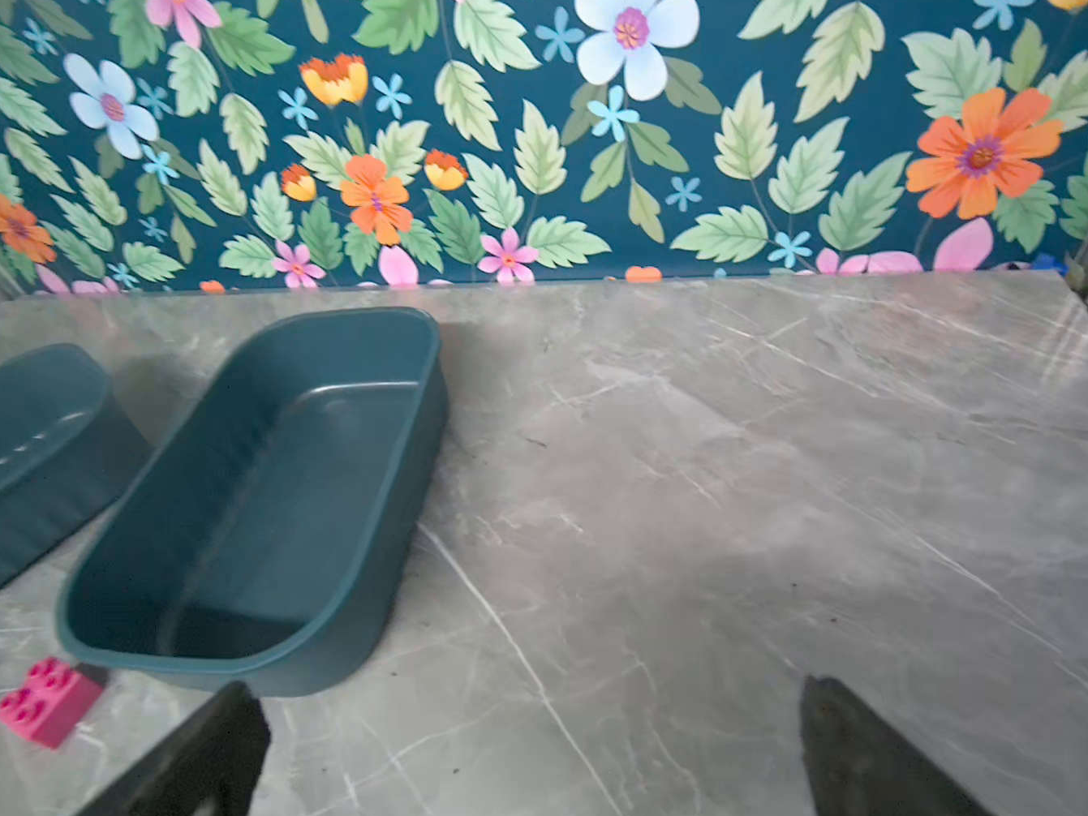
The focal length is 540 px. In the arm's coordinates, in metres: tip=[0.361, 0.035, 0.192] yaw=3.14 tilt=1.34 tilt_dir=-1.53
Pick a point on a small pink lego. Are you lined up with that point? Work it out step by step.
Small pink lego: at (45, 706)
Where the gripper would land, going straight down: below the picture
Error right in the picture ≈ -0.281 m
Error up in the picture ≈ 0.081 m
Picture right, in the arm's axes = (cos(yaw), sin(yaw)) = (cos(3.14), sin(3.14)) = (-1.000, 0.002)
Picture up, in the arm's axes = (-sin(yaw), cos(yaw)) = (-0.002, -1.000)
Move = error right × picture right + error up × picture up = -0.281 × (-1.000, 0.002) + 0.081 × (-0.002, -1.000) = (0.281, -0.082) m
Goal = tip + move = (0.361, 0.035) + (0.281, -0.082) = (0.642, -0.047) m
Distance to move = √(0.281² + (-0.082)²) = 0.293 m
Lined up (within 0.02 m)? 0.293 ≥ 0.02, so no
